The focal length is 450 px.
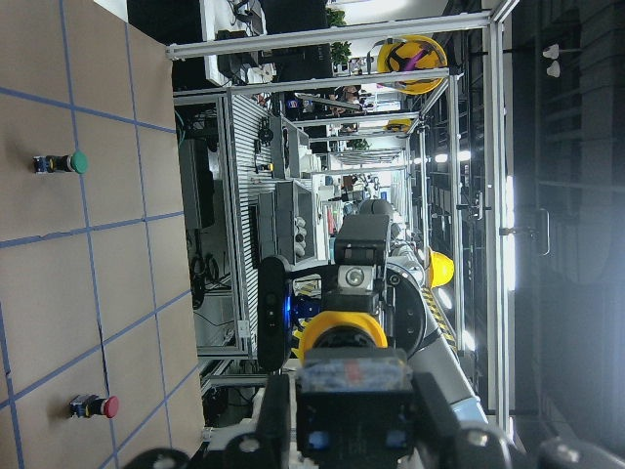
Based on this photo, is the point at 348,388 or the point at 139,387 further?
the point at 139,387

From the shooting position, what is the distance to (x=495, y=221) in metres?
1.594

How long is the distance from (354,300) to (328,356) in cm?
11.2

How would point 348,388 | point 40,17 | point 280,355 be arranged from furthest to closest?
point 40,17 > point 280,355 > point 348,388

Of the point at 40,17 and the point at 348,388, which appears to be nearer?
the point at 348,388

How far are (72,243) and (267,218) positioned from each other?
4.715 ft

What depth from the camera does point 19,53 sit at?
0.749 meters

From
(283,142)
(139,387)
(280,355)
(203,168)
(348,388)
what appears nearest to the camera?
(348,388)

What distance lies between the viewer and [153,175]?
1204mm

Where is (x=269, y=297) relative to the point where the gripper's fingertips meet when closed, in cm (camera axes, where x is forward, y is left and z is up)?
(18.4, 4.8, 1.1)

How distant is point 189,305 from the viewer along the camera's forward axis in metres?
1.400

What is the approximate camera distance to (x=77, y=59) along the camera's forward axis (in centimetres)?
90.5

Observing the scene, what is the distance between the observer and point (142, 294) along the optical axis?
1.120 metres

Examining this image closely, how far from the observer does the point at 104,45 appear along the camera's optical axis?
3.284 feet

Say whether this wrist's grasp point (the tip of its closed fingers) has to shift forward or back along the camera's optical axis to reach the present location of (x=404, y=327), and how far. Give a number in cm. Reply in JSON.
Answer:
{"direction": "forward", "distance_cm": 14.8}

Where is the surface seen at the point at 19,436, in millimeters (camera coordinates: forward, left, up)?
(715, 471, -318)

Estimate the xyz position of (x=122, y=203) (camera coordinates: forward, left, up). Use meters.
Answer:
(1.050, 0.447, 0.076)

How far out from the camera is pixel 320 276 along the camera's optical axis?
0.330 m

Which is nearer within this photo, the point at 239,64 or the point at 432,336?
the point at 432,336

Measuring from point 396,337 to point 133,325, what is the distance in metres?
0.916

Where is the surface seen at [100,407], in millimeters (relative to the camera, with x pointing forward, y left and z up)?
(837, 398, -318)

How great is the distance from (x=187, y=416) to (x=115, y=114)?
2.898 feet

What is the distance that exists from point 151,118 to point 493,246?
1223 mm

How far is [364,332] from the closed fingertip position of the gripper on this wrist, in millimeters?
89

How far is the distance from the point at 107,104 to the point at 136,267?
0.381 m

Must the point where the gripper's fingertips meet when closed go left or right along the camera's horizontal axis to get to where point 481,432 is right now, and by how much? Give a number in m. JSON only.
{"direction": "right", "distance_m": 0.029}

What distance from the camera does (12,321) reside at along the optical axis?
2.342ft
